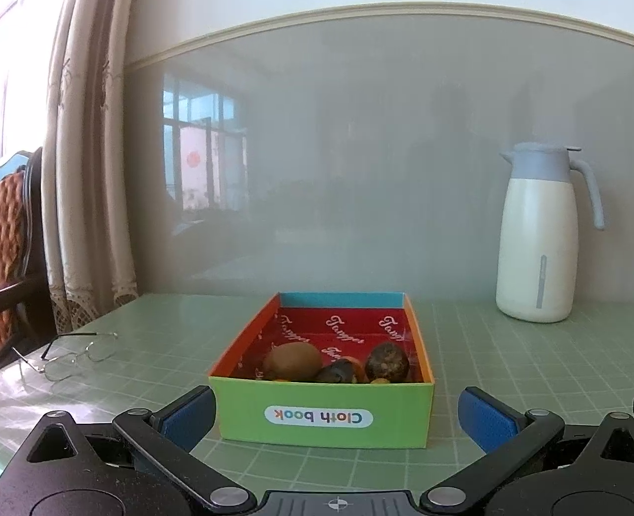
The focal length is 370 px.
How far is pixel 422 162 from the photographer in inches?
23.58

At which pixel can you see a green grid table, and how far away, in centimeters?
(512, 350), 39.6 centimeters

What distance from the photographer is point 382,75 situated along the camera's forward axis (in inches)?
23.27

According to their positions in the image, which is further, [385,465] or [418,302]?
[418,302]

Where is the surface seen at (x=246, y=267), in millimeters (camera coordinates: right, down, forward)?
(-137, 17, 711)

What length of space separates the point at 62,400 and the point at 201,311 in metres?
0.311

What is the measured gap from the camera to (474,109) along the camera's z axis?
560mm

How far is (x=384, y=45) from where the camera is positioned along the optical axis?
0.580m

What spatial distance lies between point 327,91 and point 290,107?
0.074 m

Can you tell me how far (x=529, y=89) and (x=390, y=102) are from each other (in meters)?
0.253

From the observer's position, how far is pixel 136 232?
772mm

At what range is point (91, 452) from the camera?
6.4cm

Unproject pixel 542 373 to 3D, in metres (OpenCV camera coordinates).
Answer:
(0.244, 0.119, 0.332)

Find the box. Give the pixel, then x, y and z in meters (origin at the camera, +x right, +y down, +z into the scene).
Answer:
[324, 417], at (0.004, 0.112, 0.244)

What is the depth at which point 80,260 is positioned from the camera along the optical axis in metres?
0.663

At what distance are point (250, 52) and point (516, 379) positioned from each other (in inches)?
27.84

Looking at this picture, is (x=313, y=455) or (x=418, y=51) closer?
(x=313, y=455)

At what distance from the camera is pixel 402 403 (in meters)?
0.233

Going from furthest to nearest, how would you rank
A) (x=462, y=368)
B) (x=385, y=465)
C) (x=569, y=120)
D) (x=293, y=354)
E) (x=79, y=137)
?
(x=79, y=137) > (x=569, y=120) > (x=462, y=368) > (x=293, y=354) > (x=385, y=465)
